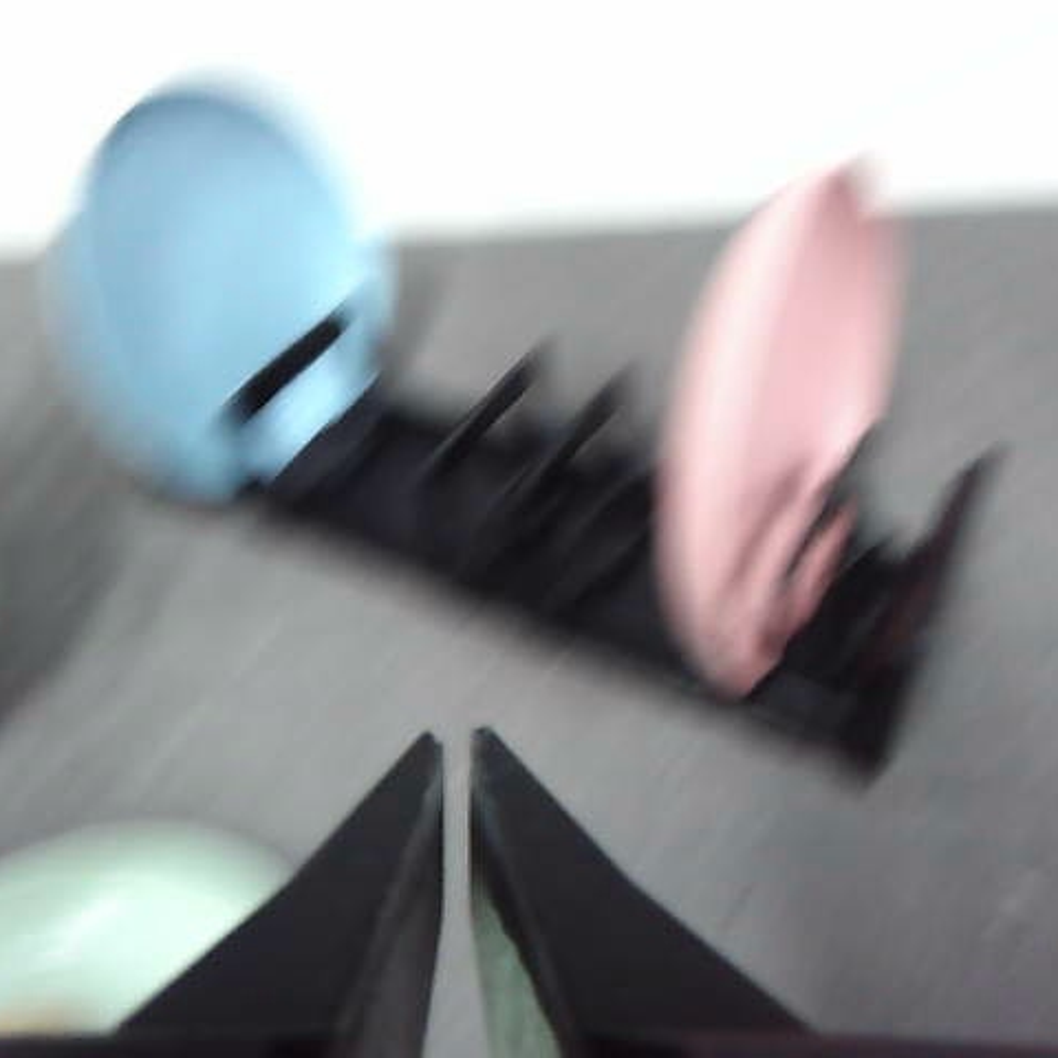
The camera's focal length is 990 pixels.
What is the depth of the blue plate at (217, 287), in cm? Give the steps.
Physical size ≈ 18.0 cm
Edges: (91, 162), (327, 424)
Apparent size = sqrt((327 - 91)^2 + (424 - 162)^2) = 353 px
Distance from the camera = focal length * physical size / apparent size = 990 * 18.0 / 353 = 50.5 cm
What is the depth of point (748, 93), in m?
0.680
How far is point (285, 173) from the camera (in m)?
0.545
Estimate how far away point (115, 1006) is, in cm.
34.6
